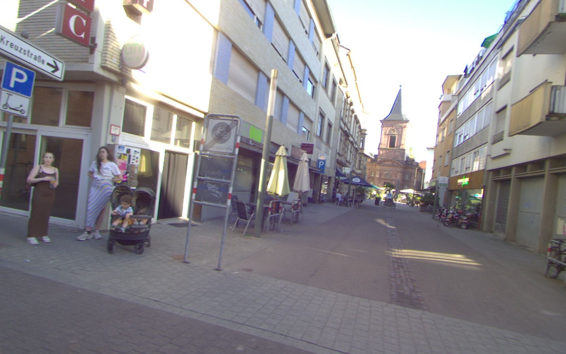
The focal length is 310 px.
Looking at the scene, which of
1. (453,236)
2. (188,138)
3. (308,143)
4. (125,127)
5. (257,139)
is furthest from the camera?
(308,143)

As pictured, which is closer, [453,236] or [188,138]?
[188,138]

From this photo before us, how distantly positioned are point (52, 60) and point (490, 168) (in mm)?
21894

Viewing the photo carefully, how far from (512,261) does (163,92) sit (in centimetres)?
1156

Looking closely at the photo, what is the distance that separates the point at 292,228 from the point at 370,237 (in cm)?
298

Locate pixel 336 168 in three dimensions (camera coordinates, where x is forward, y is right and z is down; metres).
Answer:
(34.82, 5.90, -0.94)

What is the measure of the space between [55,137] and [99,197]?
2160mm

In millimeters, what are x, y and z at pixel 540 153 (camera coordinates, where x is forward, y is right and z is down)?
(13070, 10667, -941)

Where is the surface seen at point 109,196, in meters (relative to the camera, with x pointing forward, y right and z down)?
(6.18, -3.43, 0.37)

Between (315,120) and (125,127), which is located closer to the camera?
(125,127)

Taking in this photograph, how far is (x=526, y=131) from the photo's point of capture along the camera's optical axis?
11.3 metres

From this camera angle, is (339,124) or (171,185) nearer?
(171,185)

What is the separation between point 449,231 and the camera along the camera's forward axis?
60.6 feet

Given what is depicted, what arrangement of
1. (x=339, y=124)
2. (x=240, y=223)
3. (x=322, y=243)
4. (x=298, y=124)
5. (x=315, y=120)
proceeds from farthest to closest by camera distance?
(x=339, y=124) → (x=315, y=120) → (x=298, y=124) → (x=240, y=223) → (x=322, y=243)

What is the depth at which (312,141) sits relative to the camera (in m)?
22.8

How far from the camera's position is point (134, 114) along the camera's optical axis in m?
23.1

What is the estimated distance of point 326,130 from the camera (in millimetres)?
27807

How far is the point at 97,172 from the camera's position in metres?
6.05

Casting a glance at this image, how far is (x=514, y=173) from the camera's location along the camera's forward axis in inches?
626

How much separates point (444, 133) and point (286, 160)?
35.3 m

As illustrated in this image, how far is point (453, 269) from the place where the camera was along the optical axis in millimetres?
7633

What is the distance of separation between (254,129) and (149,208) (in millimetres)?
5781

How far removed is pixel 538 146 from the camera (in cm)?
1334
